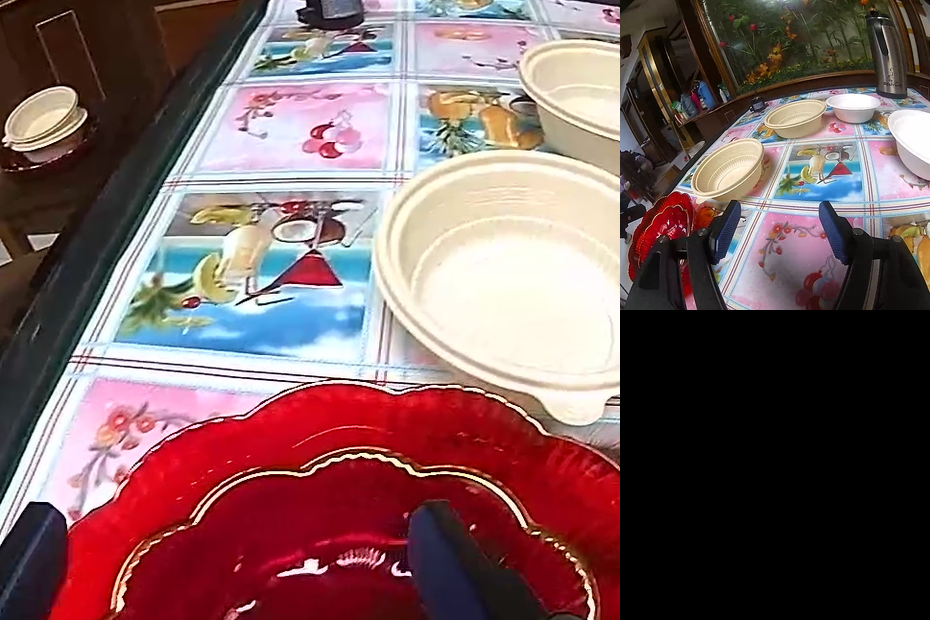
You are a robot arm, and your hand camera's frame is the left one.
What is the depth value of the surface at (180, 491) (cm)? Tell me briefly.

18.5 cm.

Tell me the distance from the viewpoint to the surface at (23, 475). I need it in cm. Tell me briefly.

Maybe 23.5 cm.

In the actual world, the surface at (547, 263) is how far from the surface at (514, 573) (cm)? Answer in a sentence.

My estimate is 23.4 cm.

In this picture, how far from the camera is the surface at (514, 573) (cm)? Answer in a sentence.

That's 8.8 cm.

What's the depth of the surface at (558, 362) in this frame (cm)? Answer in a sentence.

The camera is 24.9 cm from the surface at (558, 362).

